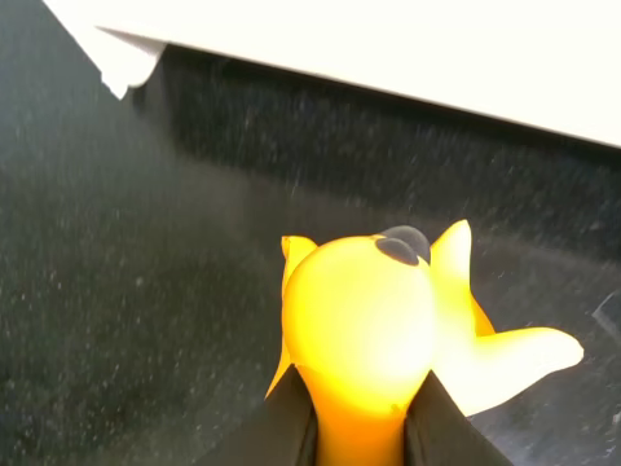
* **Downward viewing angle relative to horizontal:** 69°
